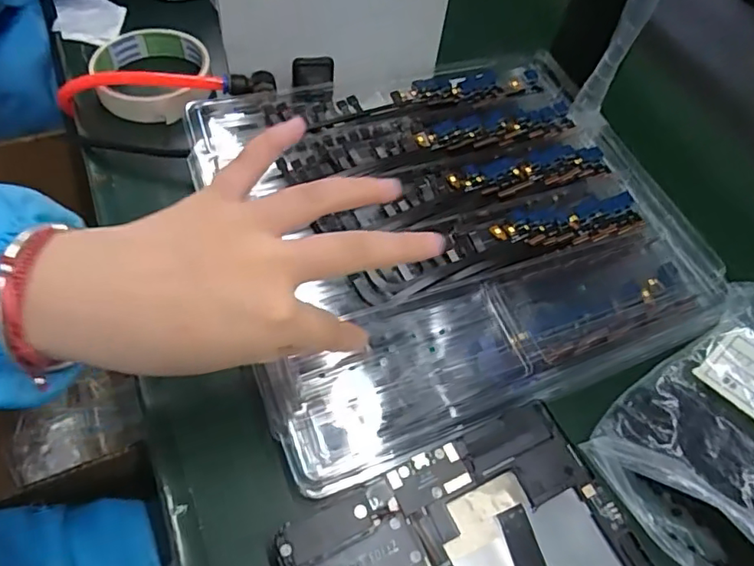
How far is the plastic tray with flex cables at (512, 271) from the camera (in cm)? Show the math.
Endpoints: (264, 407), (723, 264)
True size ~ 28.8 cm
Size in the image = sqrt((723 - 264)**2 + (407 - 264)**2) = 481 px
Focal length ~ 550 px
Distance = focal length * true size / size in the image = 550 * 28.8 / 481 = 32.9 cm
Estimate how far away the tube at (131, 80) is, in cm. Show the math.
Endpoints: (58, 105), (221, 77)
True size ~ 12.0 cm
Size in the image = sqrt((221 - 58)**2 + (105 - 77)**2) = 165 px
Distance = focal length * true size / size in the image = 550 * 12.0 / 165 = 40.0 cm
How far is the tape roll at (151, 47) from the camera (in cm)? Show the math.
Endpoints: (88, 70), (210, 70)
True size ~ 9.2 cm
Size in the image = 210 - 88 = 122 px
Distance = focal length * true size / size in the image = 550 * 9.2 / 122 = 41.5 cm
